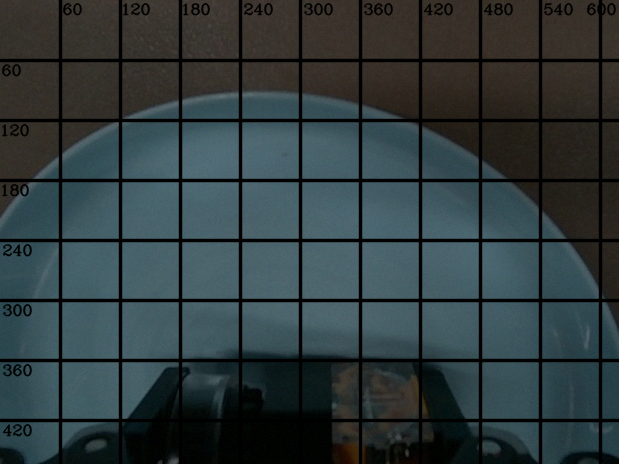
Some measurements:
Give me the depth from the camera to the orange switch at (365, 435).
Maybe 11.9 centimetres.

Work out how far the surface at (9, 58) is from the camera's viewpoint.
Somewhere near 14.8 centimetres.

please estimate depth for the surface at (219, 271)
It's about 14.9 centimetres away.

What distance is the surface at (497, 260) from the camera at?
The surface at (497, 260) sits about 13.2 centimetres away.

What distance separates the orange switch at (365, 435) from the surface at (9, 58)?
Roughly 13.9 centimetres in a straight line.

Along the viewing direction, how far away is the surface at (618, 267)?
Depth: 13.7 centimetres.

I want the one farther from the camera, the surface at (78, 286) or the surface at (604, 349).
Looks like the surface at (78, 286).

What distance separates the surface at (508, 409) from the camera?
The depth is 14.4 centimetres.

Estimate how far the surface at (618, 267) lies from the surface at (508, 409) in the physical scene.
I get 5.0 centimetres.

